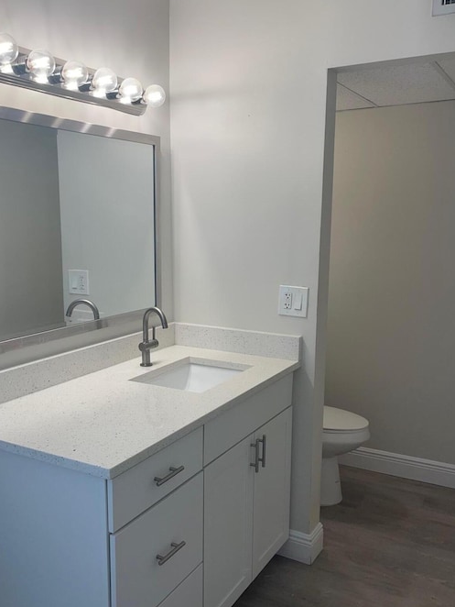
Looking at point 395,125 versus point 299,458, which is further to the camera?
point 395,125

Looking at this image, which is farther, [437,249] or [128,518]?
[437,249]

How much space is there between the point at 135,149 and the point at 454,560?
84.1 inches

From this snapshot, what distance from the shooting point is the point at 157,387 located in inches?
80.7

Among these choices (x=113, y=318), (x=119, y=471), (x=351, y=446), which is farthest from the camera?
(x=351, y=446)

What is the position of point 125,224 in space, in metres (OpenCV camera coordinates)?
(-0.40, -0.31, 2.40)

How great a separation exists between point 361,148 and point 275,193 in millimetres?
1158

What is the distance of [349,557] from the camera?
2.57 meters

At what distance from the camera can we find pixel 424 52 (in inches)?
82.7

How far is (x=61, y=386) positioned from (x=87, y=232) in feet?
1.83

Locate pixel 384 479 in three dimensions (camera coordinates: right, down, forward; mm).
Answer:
(868, 969, 3374)

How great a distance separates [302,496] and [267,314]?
773mm

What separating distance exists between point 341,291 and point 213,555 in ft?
6.35

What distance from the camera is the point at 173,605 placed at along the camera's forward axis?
1.70m

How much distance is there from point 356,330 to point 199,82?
1643 millimetres

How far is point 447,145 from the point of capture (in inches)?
124

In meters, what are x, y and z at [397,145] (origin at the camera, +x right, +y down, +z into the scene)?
(0.89, -0.82, 3.27)

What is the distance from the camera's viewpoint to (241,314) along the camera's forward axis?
2.56 meters

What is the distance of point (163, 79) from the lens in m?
2.56

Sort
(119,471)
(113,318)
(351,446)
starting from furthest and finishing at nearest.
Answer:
(351,446) → (113,318) → (119,471)

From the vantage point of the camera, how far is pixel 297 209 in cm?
238

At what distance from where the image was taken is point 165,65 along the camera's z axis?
2560mm

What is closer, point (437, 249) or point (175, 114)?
point (175, 114)
